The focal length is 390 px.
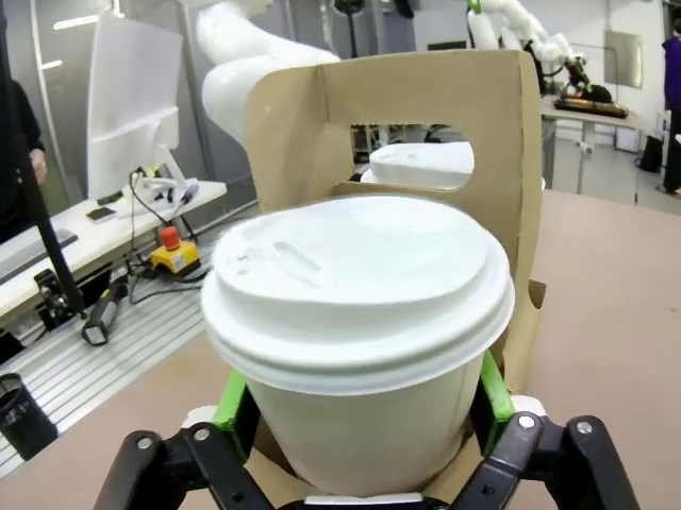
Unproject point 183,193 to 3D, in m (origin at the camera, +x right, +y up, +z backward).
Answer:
(-0.387, 0.174, -0.896)

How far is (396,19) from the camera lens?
492.7 cm

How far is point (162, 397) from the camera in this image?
290mm

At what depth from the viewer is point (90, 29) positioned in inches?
81.41

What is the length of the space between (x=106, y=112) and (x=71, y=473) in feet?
2.161

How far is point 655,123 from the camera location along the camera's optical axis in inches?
151.74

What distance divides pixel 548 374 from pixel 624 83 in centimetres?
600.6

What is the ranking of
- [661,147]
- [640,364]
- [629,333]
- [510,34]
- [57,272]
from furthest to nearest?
[661,147] > [510,34] > [57,272] > [629,333] > [640,364]

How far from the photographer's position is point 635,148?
387.5 cm

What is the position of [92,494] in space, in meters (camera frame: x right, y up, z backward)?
(-0.177, -0.164, -0.199)

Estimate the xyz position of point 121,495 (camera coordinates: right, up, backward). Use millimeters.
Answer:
(-53, -56, -71)

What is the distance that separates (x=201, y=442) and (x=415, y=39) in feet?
21.636

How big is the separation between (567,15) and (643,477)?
6.213 m

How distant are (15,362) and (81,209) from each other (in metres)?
0.593

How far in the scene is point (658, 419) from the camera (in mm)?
197

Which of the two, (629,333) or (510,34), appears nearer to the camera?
(629,333)

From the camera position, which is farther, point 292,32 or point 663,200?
point 292,32

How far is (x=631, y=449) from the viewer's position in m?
0.185

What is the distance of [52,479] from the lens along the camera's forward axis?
0.672 ft

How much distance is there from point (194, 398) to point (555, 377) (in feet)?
0.944

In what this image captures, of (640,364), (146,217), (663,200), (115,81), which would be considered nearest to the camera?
(640,364)

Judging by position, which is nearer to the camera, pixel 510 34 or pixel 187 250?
pixel 187 250

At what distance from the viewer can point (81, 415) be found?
445 millimetres
